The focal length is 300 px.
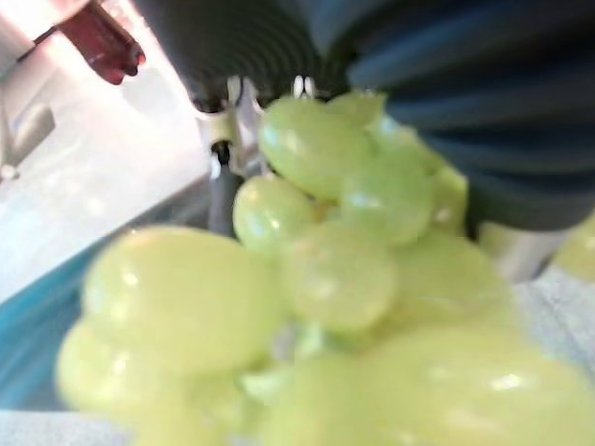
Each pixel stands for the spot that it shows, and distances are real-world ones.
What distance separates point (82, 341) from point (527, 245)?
0.106m

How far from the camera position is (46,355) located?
0.219 meters

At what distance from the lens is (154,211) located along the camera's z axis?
0.736ft

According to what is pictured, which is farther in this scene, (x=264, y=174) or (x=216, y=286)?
(x=264, y=174)

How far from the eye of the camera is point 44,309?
225mm

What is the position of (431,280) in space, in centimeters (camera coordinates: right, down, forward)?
(3.2, 1.4, 7.1)

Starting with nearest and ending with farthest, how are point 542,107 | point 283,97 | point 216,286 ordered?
point 542,107, point 216,286, point 283,97

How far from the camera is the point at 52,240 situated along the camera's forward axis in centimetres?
25.2

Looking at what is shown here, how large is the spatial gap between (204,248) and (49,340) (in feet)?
0.763

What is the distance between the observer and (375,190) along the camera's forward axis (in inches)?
2.87

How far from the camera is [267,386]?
0.065 m

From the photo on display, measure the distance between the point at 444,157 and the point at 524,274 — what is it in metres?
0.040

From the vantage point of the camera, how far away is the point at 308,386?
0.199 ft

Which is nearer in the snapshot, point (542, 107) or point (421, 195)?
point (542, 107)

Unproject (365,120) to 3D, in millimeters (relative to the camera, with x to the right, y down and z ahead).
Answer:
(18, -27, 83)

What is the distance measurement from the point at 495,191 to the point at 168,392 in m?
0.080

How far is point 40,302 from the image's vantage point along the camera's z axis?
0.742 ft

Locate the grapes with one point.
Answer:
(314,278)
